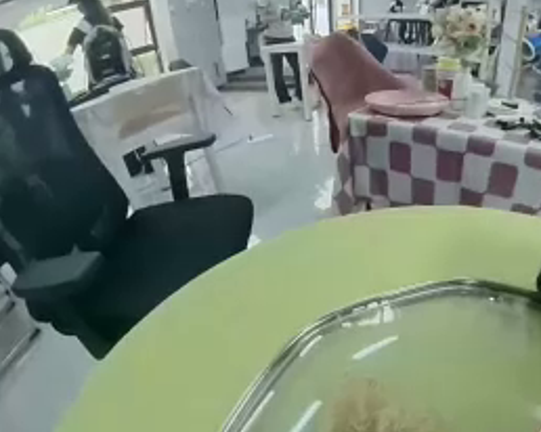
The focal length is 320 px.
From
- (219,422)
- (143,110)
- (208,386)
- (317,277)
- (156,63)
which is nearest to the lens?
(219,422)

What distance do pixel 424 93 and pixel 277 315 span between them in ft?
3.255

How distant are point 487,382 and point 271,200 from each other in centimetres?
200.0

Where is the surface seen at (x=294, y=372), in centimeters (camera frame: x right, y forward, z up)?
(1.1, 17.9, -9.4)

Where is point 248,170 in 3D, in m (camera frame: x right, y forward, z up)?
(-0.174, 2.614, 0.352)

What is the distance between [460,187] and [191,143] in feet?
2.542

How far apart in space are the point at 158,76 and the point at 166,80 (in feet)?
0.263

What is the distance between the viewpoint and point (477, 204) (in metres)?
0.688

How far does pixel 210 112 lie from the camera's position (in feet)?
5.997

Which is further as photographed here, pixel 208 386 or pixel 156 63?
pixel 156 63

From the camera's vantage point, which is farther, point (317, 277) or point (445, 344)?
point (317, 277)

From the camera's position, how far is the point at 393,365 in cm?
16.5

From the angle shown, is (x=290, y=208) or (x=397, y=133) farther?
(x=290, y=208)

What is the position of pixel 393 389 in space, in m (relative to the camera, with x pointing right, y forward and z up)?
(0.066, 0.153, -0.099)

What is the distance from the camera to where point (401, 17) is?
3753mm

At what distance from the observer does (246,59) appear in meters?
5.450

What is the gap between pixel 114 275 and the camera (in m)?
0.840

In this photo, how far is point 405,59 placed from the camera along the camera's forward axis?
12.417ft

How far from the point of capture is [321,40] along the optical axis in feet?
4.125

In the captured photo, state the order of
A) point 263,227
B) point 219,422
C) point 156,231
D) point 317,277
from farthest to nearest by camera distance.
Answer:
point 263,227, point 156,231, point 317,277, point 219,422

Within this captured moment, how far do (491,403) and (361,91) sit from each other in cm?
129.9

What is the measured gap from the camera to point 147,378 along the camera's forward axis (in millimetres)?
205

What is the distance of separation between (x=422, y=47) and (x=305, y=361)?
4.631 m
